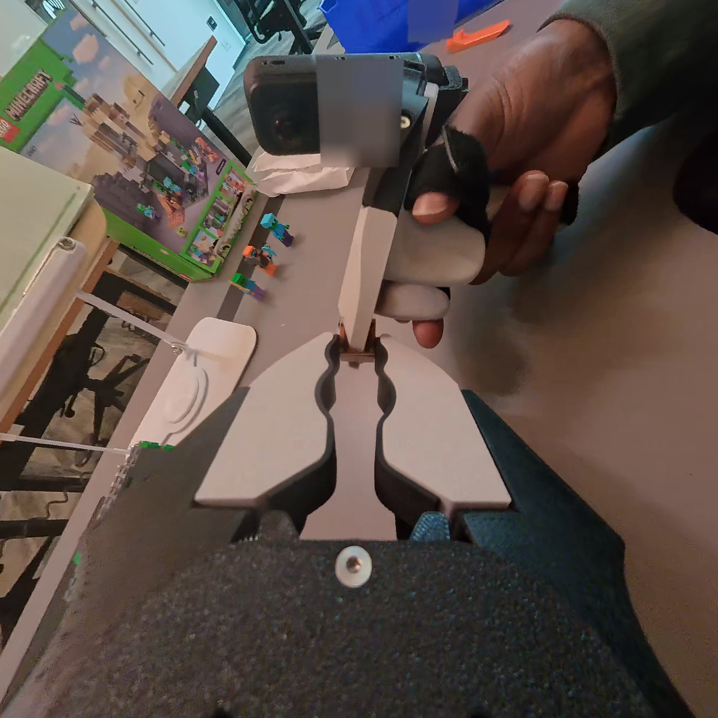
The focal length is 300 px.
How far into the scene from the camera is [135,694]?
0.037 metres

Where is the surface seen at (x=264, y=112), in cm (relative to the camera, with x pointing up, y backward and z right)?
(13.8, -16.9, -5.3)

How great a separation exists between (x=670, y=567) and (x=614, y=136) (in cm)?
20.9

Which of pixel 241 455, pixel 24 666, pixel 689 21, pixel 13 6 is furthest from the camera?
pixel 13 6

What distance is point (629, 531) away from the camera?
0.139 m

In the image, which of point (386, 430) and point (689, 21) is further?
point (689, 21)

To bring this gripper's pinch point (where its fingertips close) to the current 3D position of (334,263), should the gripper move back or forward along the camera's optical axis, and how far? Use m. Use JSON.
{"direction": "forward", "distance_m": 0.193}

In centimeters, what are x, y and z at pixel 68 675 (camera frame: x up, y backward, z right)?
(-4.3, -4.1, -3.9)

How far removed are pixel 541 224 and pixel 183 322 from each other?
19.91 inches

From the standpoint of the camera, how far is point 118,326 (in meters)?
2.885

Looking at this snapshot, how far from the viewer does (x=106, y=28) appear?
3.533m

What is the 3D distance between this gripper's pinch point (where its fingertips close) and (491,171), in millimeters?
110

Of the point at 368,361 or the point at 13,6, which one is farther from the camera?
the point at 13,6

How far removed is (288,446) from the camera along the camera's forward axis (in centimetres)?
7.4

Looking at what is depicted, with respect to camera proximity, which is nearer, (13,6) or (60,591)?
(60,591)

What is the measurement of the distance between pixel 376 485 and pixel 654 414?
0.159 meters

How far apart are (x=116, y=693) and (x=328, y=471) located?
45 millimetres

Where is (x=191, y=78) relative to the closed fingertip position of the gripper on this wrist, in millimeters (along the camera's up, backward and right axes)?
(1373, -1340, -823)

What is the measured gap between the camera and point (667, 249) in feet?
0.569

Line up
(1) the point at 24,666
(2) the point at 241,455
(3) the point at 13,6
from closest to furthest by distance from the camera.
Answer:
(2) the point at 241,455
(1) the point at 24,666
(3) the point at 13,6

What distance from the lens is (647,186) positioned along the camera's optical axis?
0.192 m

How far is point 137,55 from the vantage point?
3798 mm

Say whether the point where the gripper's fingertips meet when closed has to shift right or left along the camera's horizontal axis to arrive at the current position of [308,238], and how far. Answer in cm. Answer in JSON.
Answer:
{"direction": "left", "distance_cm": 6.3}

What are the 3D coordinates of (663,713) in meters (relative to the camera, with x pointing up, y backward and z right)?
(-0.046, -0.039, 0.040)

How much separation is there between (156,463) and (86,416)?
304.6 cm

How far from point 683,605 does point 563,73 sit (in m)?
0.236

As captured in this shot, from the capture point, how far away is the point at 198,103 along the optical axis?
1.644m
